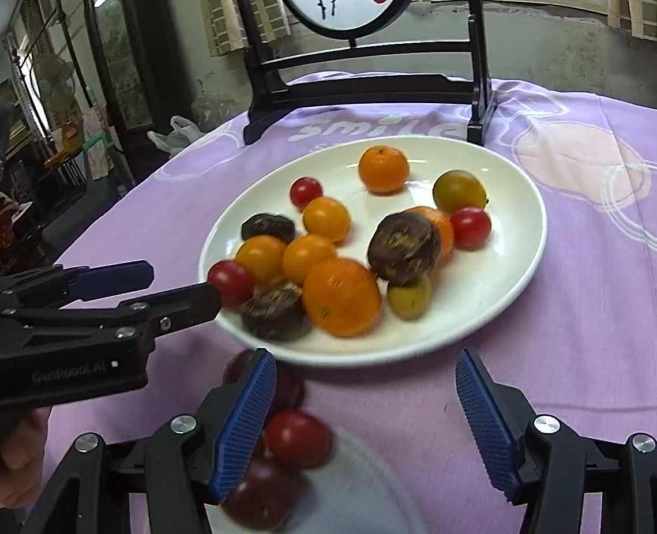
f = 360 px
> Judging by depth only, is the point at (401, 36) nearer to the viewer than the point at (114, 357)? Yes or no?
No
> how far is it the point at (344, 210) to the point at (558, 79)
It comes to 36.6 inches.
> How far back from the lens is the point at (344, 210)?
Estimated at 10.3 inches.
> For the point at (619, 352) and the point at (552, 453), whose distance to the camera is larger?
The point at (619, 352) sits farther back.
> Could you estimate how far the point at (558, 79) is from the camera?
Maybe 29.3 inches.
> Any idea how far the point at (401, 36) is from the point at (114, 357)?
Roughly 44.5 inches.
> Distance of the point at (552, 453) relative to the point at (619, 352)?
5.9 inches
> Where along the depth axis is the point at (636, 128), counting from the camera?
Roughly 11.3 inches.
